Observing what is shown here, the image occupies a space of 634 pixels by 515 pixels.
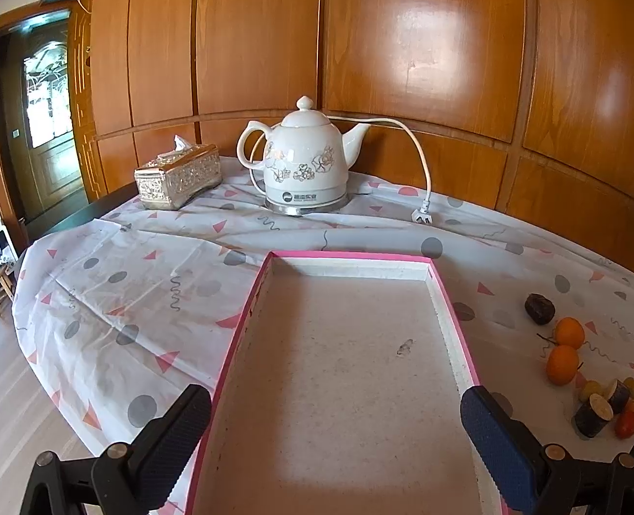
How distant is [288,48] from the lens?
51.6 cm

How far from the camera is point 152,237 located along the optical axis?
44.9 centimetres

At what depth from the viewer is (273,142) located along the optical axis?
18.17 inches

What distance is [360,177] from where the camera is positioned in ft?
1.866

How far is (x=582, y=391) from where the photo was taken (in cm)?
18.0

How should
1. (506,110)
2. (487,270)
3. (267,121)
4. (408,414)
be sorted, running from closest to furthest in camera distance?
1. (408,414)
2. (487,270)
3. (506,110)
4. (267,121)

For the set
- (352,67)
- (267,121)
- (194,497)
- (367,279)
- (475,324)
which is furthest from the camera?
(267,121)

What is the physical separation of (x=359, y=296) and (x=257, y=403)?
0.154m

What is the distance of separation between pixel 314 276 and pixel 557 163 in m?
0.464

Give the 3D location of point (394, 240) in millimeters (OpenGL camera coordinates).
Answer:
(101, 23, -386)

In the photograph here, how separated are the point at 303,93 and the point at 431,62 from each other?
261 mm

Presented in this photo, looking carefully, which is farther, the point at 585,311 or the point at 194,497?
the point at 585,311

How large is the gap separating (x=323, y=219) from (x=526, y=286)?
314 mm

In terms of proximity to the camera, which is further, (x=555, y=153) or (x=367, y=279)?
(x=555, y=153)

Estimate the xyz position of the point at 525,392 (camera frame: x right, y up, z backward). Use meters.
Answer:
(0.185, -0.114, -0.198)

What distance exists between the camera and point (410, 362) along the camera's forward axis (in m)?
0.231

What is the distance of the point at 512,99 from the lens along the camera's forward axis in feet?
1.227

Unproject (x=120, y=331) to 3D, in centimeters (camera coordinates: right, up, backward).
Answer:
(-21.3, -7.1, -26.5)

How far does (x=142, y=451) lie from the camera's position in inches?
2.34

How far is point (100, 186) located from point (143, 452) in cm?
155.0

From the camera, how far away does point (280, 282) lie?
327 millimetres

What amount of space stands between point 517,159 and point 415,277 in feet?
1.070

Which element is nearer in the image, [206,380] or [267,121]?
[206,380]
